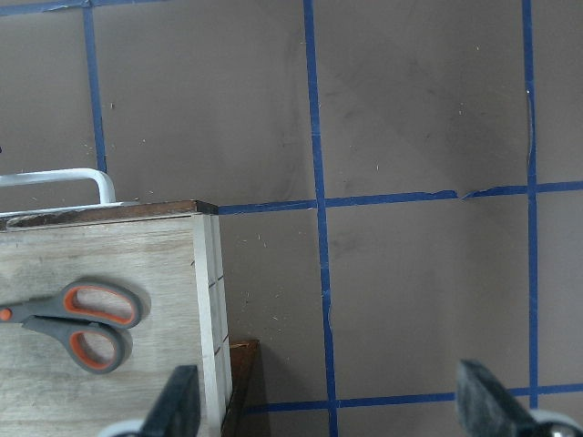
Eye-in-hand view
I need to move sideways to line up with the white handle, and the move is 18.9 centimetres left.
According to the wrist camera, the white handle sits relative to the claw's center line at 7.6 centimetres up.
